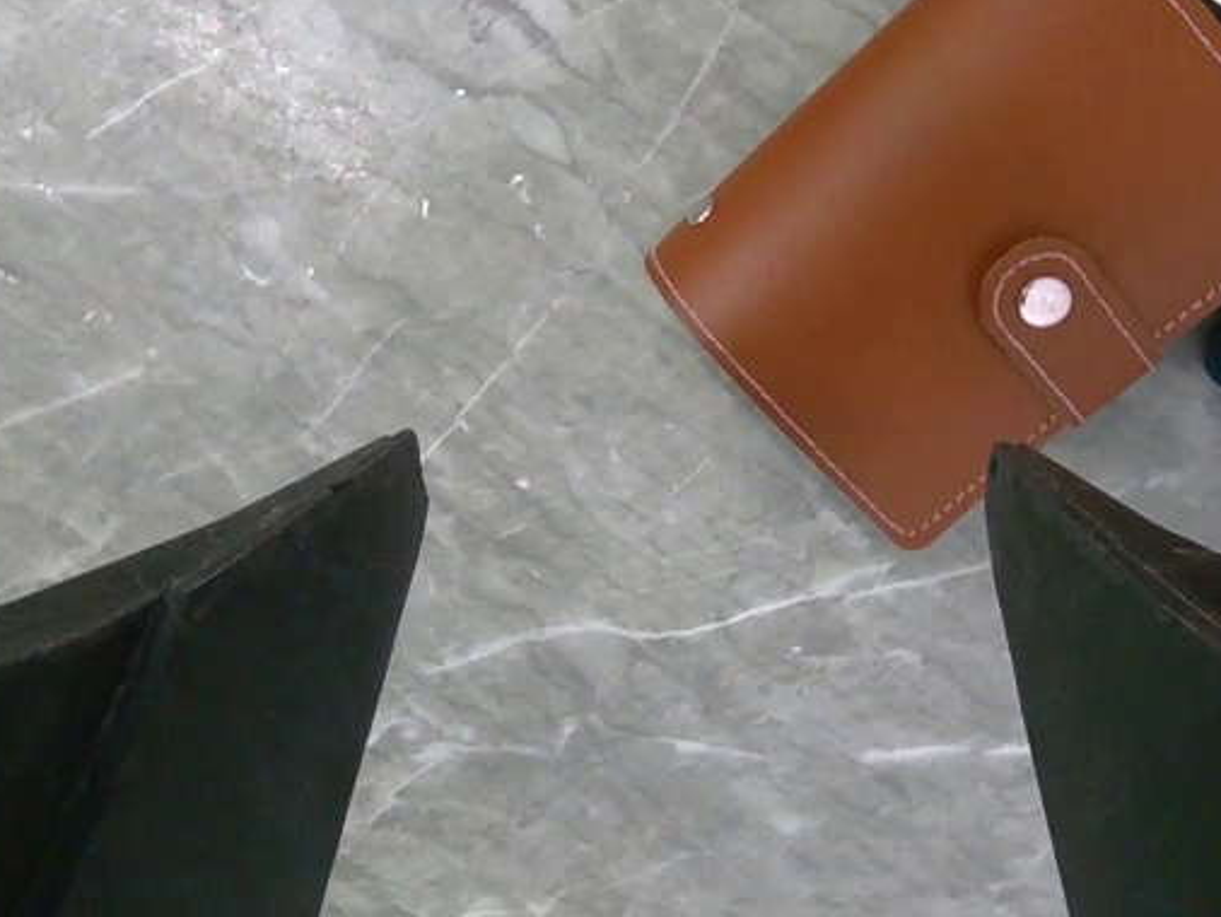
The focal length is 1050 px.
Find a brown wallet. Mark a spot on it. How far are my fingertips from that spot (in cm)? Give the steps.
Where the fingertips would meet: at (697, 464), depth ≈ 14.9 cm
Brown wallet: at (1048, 170), depth ≈ 18.4 cm
Ahead = object depth − fingertip depth = 18.4 − 14.9 = 3.5 cm
Right of the fingertips ≈ 6.0 cm
Down from the fingertips ≈ -4.7 cm
Straight-line distance = √(ahead² + right² + down²) = √(3.5² + 6.0² + (-4.7)²) = 8.4 cm
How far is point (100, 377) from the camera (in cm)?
23.2
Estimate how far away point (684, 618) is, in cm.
23.8
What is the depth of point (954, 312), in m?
0.192
